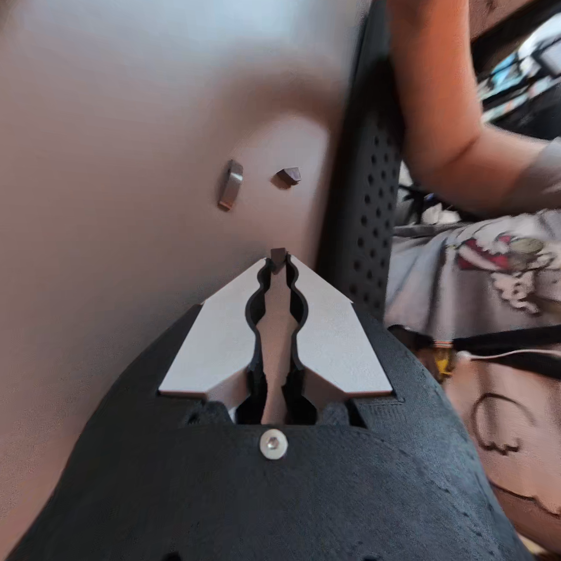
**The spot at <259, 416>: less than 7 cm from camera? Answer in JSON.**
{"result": false}

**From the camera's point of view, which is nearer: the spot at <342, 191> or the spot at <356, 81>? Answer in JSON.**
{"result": "spot at <342, 191>"}

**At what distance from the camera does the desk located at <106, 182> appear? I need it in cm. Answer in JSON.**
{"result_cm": 10.5}

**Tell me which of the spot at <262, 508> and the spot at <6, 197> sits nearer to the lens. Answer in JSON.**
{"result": "spot at <262, 508>"}

